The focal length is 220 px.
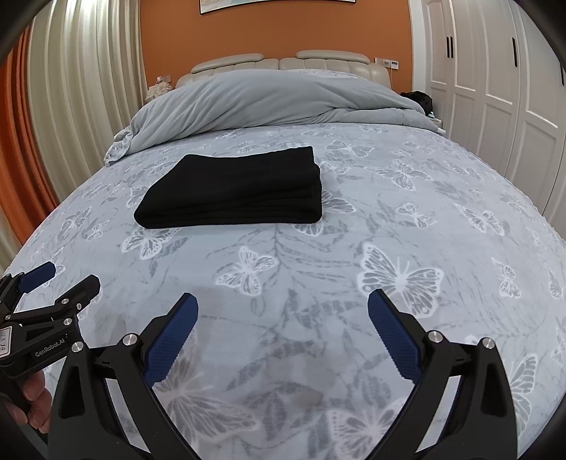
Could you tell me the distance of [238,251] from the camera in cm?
27.5

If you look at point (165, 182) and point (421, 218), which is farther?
point (165, 182)

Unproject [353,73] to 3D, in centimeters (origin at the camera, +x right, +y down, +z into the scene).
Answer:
(56.4, -122.1, 130.4)

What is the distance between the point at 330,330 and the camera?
0.604 feet

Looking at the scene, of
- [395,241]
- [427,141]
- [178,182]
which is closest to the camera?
[395,241]

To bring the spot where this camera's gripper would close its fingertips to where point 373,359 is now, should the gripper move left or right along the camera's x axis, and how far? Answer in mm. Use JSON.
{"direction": "right", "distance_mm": 80}

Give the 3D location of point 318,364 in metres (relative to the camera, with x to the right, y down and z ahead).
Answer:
(0.032, 0.114, 0.159)

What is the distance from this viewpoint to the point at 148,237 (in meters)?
0.32

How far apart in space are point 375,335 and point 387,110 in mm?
1073

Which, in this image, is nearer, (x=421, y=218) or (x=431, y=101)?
(x=421, y=218)

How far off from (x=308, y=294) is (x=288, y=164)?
215 mm

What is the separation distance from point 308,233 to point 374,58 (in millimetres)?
2089

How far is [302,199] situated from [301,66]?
1.61 meters

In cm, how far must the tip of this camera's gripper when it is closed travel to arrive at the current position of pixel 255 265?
12.9

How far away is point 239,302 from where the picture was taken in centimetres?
21.5

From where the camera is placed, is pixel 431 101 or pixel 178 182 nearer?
pixel 178 182

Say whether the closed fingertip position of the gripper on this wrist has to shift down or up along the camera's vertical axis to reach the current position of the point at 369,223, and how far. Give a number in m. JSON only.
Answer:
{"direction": "up", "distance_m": 0.047}

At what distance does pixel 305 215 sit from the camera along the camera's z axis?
11.99 inches

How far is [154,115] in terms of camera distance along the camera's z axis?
761 millimetres

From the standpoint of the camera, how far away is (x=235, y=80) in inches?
28.76

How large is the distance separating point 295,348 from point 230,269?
0.400 ft

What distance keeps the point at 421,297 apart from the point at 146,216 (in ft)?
1.35

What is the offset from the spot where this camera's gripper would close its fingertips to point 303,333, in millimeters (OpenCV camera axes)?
(19, 58, 55)

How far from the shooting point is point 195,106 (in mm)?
750

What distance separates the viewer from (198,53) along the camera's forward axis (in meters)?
1.42

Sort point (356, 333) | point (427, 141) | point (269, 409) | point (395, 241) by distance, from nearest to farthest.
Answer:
1. point (269, 409)
2. point (356, 333)
3. point (395, 241)
4. point (427, 141)

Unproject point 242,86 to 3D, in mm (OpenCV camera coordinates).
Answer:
(-156, -583, 733)
